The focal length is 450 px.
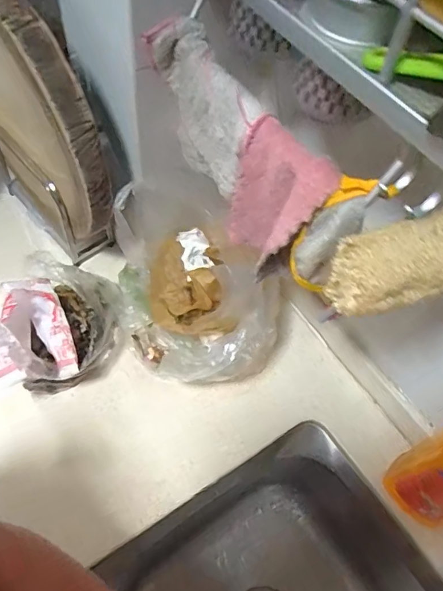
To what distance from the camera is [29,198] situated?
847 mm

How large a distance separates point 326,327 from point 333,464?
0.205 meters

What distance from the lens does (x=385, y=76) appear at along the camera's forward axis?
0.308 m

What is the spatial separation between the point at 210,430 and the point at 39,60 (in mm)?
513

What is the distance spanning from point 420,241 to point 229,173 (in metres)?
0.220

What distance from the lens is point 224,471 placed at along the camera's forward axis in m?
0.626

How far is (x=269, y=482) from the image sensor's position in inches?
30.89

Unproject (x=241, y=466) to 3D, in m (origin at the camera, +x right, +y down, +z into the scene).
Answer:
(0.028, 0.242, 0.641)

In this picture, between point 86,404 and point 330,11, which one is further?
point 86,404

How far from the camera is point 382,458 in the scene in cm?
65.2

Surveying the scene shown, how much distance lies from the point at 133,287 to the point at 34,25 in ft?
1.166

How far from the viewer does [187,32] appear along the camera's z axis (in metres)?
0.438

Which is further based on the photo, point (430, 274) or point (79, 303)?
point (79, 303)

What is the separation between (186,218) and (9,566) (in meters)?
0.500

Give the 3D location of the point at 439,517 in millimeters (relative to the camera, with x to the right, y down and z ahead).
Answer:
(268, 274, 560)

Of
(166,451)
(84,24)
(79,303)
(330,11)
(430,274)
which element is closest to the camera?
(430,274)

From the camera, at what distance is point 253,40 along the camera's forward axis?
43.8 cm

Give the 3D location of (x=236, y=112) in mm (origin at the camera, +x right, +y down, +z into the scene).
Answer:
(13, -162, 406)

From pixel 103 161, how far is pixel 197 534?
79.5cm

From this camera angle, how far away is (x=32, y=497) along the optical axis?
1.940ft

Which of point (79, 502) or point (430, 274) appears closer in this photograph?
point (430, 274)

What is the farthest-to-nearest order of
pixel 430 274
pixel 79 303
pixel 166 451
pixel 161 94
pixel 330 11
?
pixel 79 303 > pixel 166 451 > pixel 161 94 > pixel 330 11 > pixel 430 274

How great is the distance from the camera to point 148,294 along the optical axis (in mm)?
697
